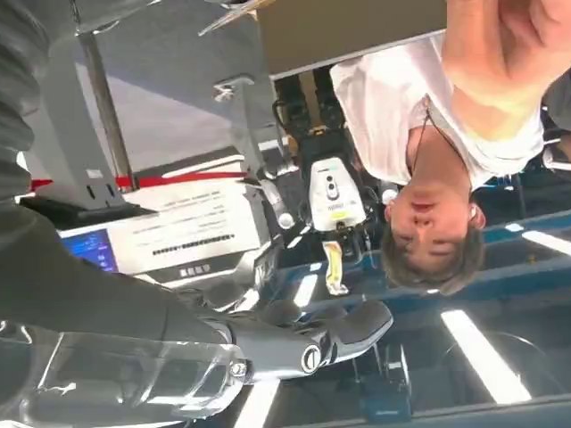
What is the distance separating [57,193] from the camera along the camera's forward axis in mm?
1277

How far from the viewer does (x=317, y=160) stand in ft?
6.833

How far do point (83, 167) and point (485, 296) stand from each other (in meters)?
4.358

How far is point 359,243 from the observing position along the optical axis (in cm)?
225.0

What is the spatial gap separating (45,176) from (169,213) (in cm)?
661.7

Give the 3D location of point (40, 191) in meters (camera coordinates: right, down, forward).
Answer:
(-0.818, -0.076, 1.292)

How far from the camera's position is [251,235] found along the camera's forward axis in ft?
25.418

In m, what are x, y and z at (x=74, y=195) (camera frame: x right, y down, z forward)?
(-0.686, -0.059, 1.259)

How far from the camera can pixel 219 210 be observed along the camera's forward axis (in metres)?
7.737

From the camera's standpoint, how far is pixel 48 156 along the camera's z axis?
4.151 feet

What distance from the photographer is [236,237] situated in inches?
304.89

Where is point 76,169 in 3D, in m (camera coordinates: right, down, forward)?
(-0.688, -0.145, 1.274)

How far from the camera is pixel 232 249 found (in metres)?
7.744

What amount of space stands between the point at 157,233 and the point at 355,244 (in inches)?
245.88

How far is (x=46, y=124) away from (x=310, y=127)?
1.286 metres

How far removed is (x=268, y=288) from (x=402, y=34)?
5.748 meters

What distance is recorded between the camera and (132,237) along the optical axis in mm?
7743
